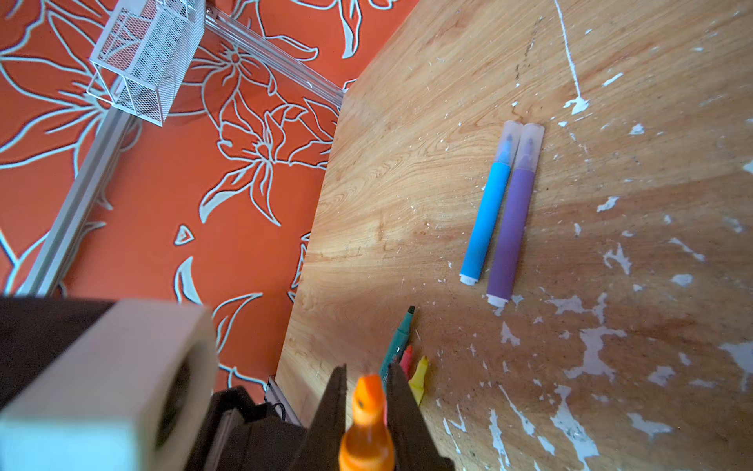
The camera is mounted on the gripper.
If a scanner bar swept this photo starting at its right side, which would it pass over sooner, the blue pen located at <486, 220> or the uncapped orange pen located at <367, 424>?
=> The blue pen
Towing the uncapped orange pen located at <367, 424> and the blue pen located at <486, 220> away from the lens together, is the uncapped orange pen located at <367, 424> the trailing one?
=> Yes
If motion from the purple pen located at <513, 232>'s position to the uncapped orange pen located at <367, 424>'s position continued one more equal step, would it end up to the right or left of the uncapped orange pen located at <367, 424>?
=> Left
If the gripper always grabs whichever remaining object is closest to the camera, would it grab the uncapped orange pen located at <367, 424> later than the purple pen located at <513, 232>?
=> No
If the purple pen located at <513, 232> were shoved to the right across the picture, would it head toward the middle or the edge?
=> The edge
